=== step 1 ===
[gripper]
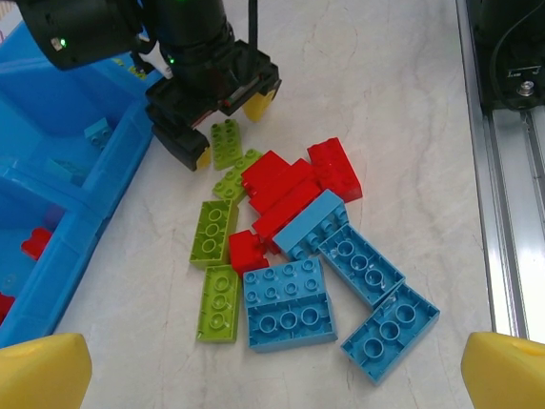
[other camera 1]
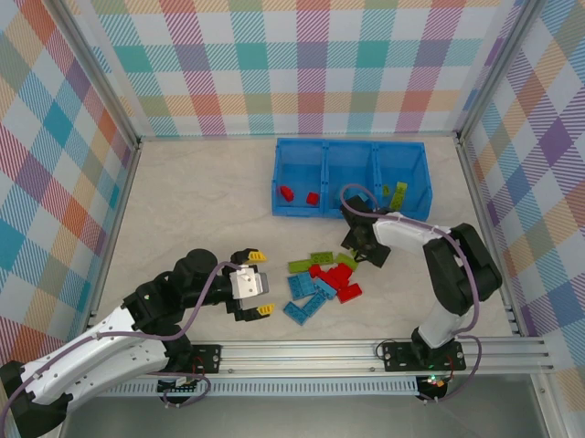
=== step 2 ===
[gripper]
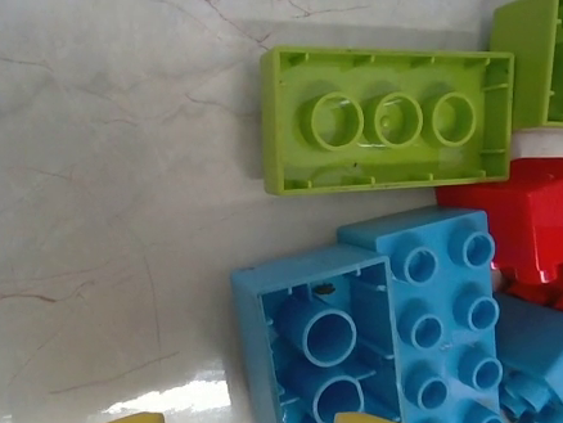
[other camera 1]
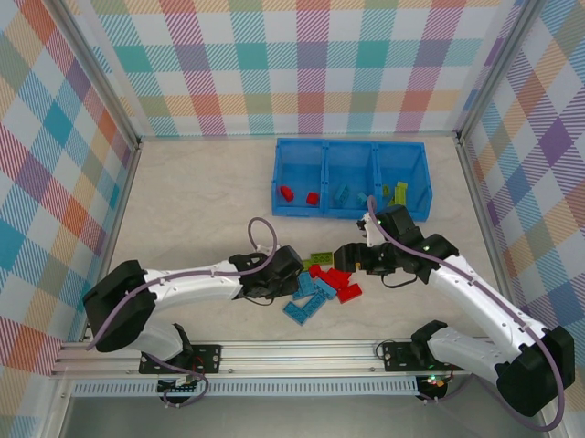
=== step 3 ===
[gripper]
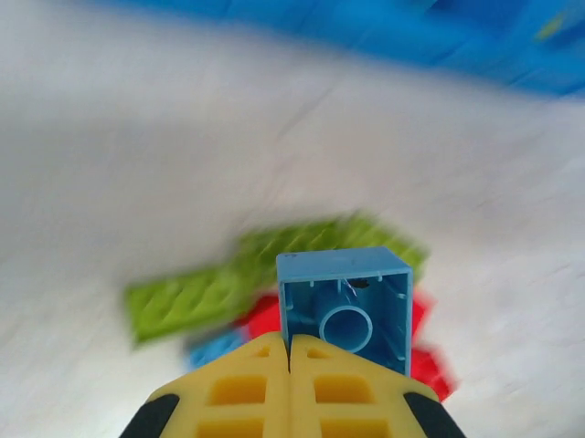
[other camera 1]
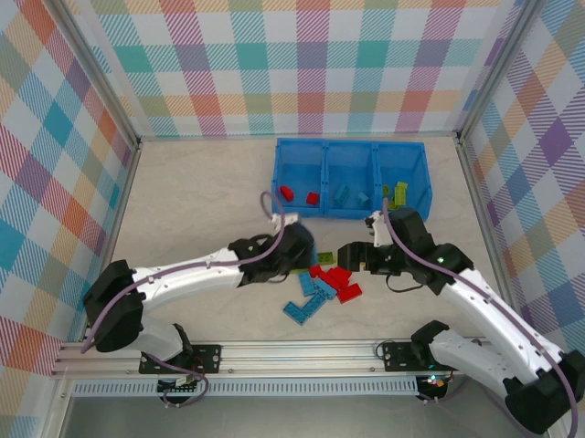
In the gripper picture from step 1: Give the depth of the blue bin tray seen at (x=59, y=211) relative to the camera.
The camera is separated from the blue bin tray seen at (x=59, y=211) by 36.2 cm.
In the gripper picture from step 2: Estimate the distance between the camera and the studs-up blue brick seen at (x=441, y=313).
By my estimate, the studs-up blue brick seen at (x=441, y=313) is 12.4 cm from the camera.
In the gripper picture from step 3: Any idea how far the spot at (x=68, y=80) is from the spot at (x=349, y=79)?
The spot at (x=68, y=80) and the spot at (x=349, y=79) are 18.5 cm apart.
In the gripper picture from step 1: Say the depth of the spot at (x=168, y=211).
The estimated depth of the spot at (x=168, y=211) from the camera is 39.9 cm.
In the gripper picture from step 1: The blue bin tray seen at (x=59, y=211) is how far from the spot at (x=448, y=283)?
The estimated distance from the blue bin tray seen at (x=59, y=211) to the spot at (x=448, y=283) is 35.2 cm.
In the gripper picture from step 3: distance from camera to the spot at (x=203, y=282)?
Along the camera's viewing axis, the spot at (x=203, y=282) is 19.5 cm out.
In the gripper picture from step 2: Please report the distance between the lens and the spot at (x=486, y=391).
The z-distance from the camera to the spot at (x=486, y=391) is 12.6 cm.
